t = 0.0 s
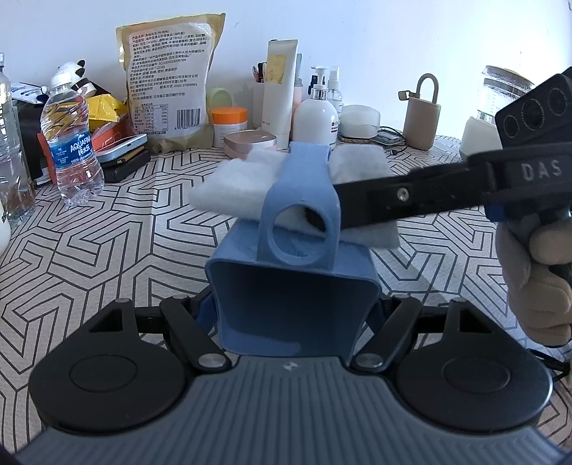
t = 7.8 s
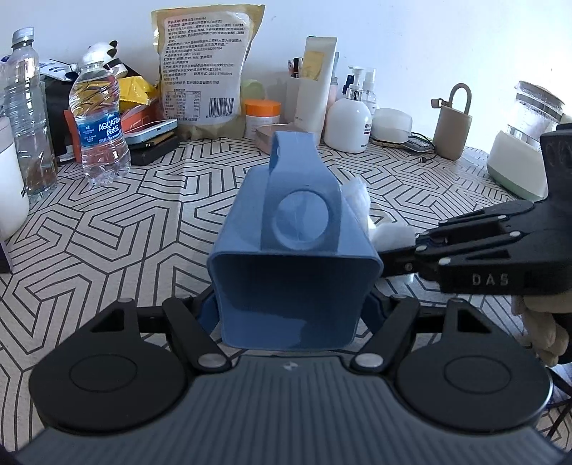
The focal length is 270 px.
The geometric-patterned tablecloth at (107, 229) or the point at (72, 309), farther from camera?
Probably the geometric-patterned tablecloth at (107, 229).
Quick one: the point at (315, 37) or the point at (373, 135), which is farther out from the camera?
That's the point at (373, 135).
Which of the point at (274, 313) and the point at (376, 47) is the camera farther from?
The point at (376, 47) is further away.
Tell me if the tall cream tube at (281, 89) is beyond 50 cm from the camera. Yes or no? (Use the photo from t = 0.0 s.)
No.
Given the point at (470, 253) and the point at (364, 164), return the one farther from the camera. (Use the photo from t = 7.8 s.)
The point at (364, 164), I'd say.
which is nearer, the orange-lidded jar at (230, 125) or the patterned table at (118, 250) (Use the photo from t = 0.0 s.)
Going with the patterned table.
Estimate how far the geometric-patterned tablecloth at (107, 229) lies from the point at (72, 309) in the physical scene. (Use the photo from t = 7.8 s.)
Close to 9 cm.
